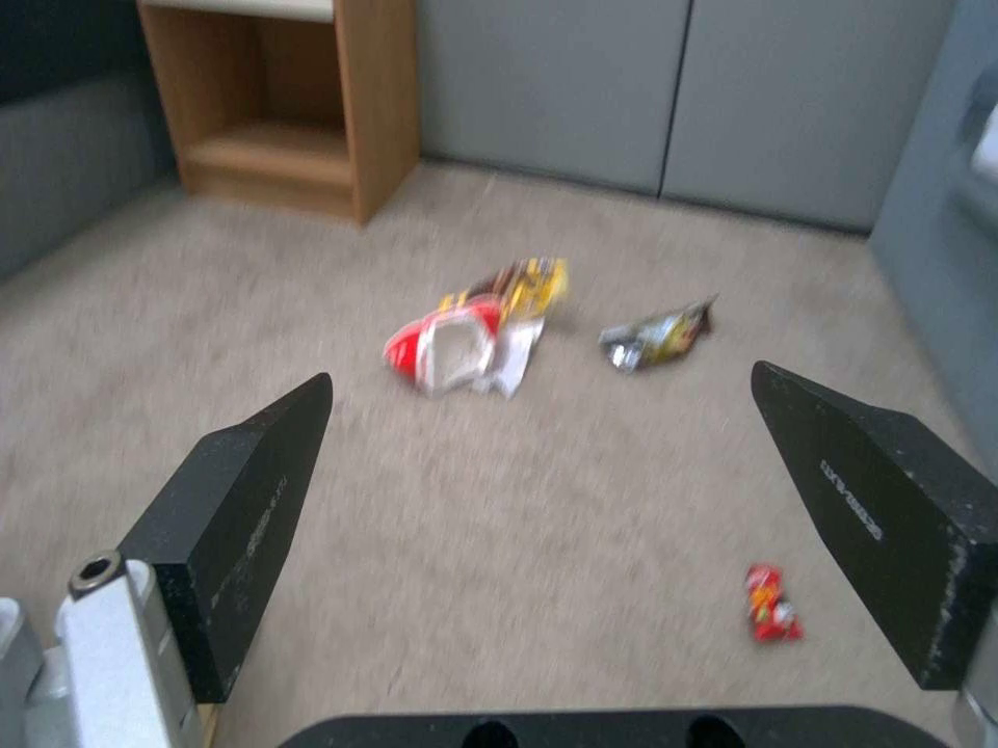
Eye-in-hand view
Question: Compute the depth of the silvery wrapper near [654, 336] in camera coordinates. [centimetres] Roughly is fine.
Answer: 69

Question: Can you estimate how wide the red scrap actually is in centimetres? Roughly is fine.
Answer: 4

Question: which one closer to camera, the red-and-white packet or the red scrap?
Answer: red scrap

Question: So how far away from us is the yellow wrapper near [526, 282] in this picture in centimetres? Roughly is fine.
Answer: 70

